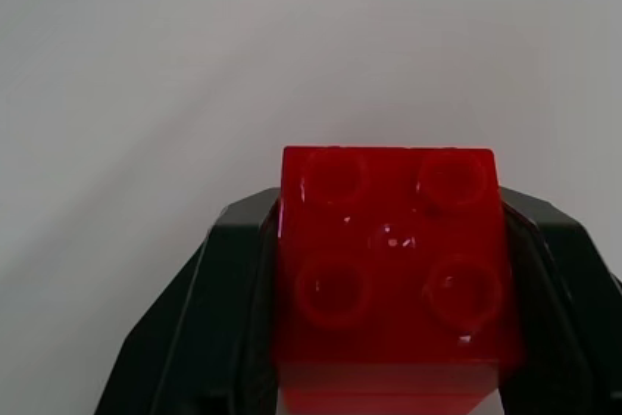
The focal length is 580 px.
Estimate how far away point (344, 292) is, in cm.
7.2
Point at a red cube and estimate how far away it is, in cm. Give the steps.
Position in the image: (393, 272)
Edges: (277, 281), (510, 281)
Apparent size = 510 - 277 = 233 px
Physical size: about 3.0 cm
Depth = focal length * physical size / apparent size = 580 * 3.0 / 233 = 7.5 cm
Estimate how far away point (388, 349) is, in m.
0.070
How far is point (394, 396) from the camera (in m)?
0.084
